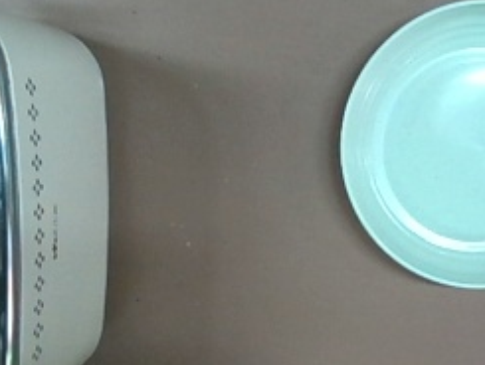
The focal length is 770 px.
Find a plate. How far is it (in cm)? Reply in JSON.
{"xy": [484, 123], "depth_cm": 54.5}
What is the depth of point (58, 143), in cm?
43.6
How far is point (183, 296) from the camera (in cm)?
57.0
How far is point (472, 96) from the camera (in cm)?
54.2
